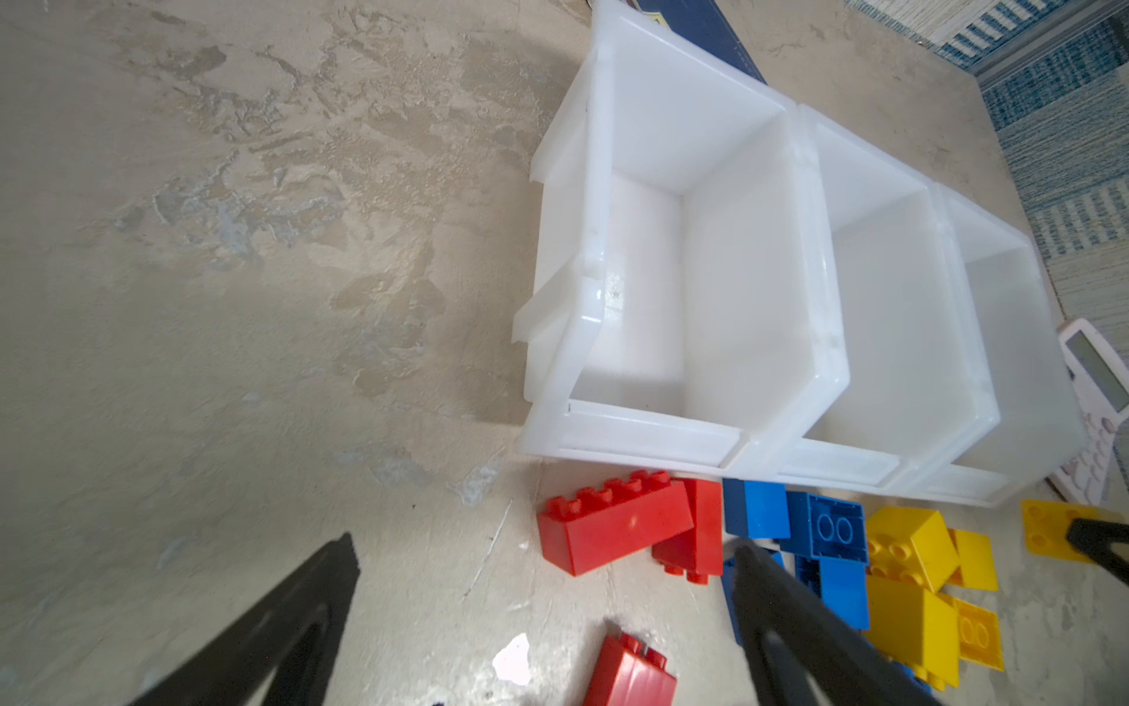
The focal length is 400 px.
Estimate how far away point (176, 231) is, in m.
0.159
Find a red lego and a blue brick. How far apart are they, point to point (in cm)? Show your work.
Red lego: pixel (597, 528), depth ≈ 16.3 cm
Blue brick: pixel (754, 501), depth ≈ 21.9 cm
Gap in the image plane ≈ 9.5 cm
Depth gap = 21.9 - 16.3 = 5.6 cm
Total distance = √(gap in the image plane² + depth gap²) = √(9.5² + 5.6²) = 11.0 cm
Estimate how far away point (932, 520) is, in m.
0.250
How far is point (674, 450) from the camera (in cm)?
18.0
